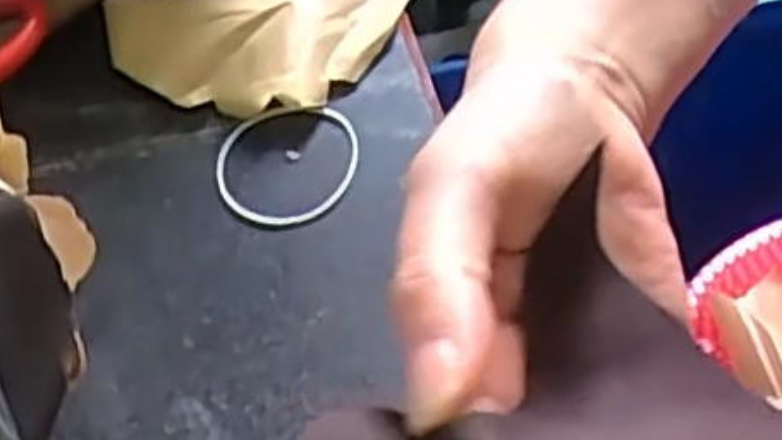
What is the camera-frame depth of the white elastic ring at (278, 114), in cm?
42.5
